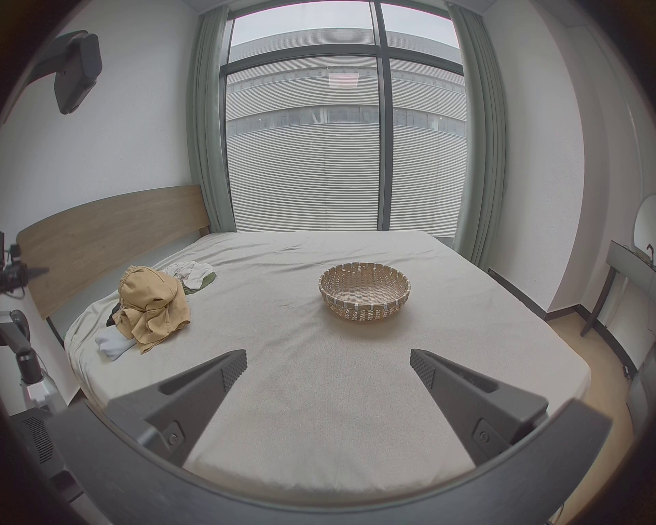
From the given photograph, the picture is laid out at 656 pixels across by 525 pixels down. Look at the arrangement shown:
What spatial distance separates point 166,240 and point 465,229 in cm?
235.8

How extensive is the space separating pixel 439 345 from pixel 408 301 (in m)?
0.188

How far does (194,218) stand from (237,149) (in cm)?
73.2

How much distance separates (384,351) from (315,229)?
1327 millimetres

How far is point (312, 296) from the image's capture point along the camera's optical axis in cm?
59.0

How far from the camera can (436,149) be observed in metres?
1.149

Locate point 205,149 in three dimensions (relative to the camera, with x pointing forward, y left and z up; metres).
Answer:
(1.172, 1.047, 0.976)

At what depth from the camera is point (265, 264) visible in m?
0.845

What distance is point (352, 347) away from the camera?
1.281 feet

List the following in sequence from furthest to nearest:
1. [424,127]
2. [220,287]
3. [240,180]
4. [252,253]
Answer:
1. [240,180]
2. [424,127]
3. [252,253]
4. [220,287]

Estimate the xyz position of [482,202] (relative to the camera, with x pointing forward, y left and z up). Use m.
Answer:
(1.146, -1.314, 0.515)

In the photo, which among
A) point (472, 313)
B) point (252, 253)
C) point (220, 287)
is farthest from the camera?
point (252, 253)

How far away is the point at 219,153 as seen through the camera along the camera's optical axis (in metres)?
1.212

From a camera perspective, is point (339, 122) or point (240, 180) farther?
point (240, 180)

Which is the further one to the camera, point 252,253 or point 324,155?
point 324,155

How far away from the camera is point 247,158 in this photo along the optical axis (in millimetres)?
1371

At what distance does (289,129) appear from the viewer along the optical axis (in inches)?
49.67

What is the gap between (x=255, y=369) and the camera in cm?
34.0

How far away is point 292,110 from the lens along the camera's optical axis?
1194 mm

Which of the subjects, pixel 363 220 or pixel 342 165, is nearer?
pixel 342 165

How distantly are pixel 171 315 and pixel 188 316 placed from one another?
9.4 centimetres

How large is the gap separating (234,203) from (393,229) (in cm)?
147.5

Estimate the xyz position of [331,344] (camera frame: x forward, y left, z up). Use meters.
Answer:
(0.402, -0.010, -0.193)
